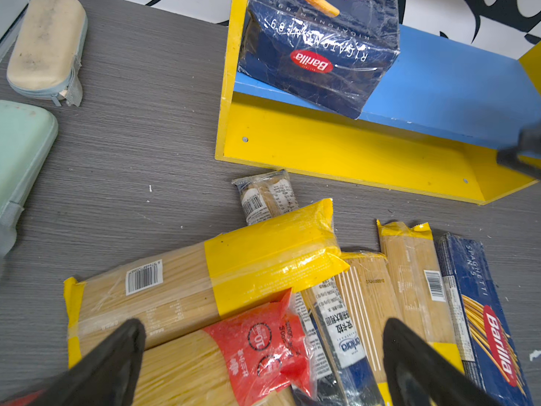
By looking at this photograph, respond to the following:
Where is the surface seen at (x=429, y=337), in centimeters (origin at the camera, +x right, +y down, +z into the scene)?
(20.0, 15.8, 33.0)

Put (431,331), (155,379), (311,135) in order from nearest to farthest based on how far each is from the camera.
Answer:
(155,379) < (431,331) < (311,135)

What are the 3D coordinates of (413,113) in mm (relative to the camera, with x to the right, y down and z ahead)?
(172, -102, 304)

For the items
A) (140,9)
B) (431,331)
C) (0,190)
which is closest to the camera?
(0,190)

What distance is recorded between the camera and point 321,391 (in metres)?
0.236

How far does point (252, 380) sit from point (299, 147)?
0.310 meters

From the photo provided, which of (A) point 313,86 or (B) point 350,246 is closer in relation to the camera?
(A) point 313,86

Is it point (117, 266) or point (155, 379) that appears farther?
point (117, 266)

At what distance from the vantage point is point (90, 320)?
23.6 cm

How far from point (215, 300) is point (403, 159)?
1.329 feet

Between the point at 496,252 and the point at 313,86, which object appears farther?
the point at 496,252

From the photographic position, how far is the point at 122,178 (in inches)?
12.80

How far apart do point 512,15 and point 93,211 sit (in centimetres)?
87.8

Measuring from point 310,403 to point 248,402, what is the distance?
0.199ft

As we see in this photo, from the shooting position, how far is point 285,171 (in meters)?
0.363

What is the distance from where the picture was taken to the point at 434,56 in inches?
14.48

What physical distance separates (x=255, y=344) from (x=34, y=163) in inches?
12.34

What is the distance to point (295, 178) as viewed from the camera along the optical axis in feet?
1.315

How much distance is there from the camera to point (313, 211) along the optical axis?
28.4 cm

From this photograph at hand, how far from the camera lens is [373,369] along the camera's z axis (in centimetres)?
29.2

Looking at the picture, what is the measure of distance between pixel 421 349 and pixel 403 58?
0.380 metres

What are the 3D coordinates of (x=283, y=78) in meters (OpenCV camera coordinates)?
(0.013, -0.117, 0.243)

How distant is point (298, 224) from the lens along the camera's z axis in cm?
27.2
